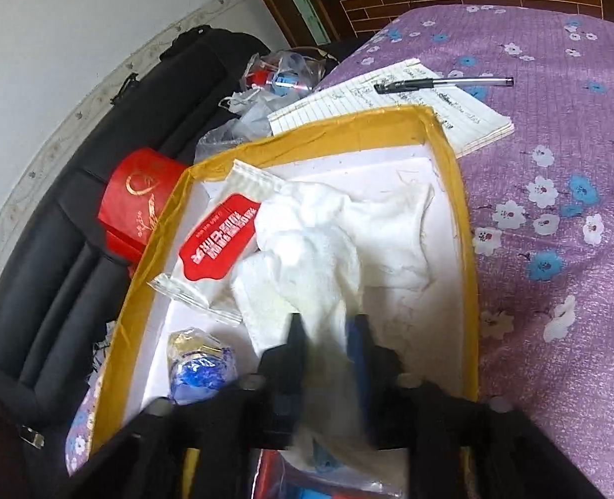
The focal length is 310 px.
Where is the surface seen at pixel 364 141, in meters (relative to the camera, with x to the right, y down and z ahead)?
(0.041, -0.078, 0.209)

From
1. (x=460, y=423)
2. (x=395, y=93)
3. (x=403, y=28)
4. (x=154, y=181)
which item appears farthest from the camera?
(x=154, y=181)

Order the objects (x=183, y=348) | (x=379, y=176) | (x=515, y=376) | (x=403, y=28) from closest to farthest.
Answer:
(x=515, y=376)
(x=183, y=348)
(x=379, y=176)
(x=403, y=28)

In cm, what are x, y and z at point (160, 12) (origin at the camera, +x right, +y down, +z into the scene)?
(-67.4, -104.5, 94.4)

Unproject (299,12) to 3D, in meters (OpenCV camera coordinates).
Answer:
(-0.054, -1.161, 1.183)

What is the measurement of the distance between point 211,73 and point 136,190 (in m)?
0.680

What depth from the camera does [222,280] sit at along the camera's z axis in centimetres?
18.5

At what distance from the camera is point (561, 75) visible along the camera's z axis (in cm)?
19.0

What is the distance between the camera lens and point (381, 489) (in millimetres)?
105

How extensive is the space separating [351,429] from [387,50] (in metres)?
0.417

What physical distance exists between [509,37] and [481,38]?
4.1cm

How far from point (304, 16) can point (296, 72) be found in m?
0.637

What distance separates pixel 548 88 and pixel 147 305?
1.332 feet

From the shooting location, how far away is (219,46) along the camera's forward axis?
3.296 feet

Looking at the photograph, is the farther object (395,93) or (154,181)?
(154,181)

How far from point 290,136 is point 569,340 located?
9.04 inches

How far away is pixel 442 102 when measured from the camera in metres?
0.236

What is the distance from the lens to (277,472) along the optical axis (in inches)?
4.23

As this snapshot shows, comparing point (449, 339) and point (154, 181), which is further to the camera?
point (154, 181)

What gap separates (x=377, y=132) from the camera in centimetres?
20.0

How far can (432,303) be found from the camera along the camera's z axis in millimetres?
149

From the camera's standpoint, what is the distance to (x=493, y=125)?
19.4 centimetres

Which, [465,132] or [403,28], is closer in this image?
[465,132]
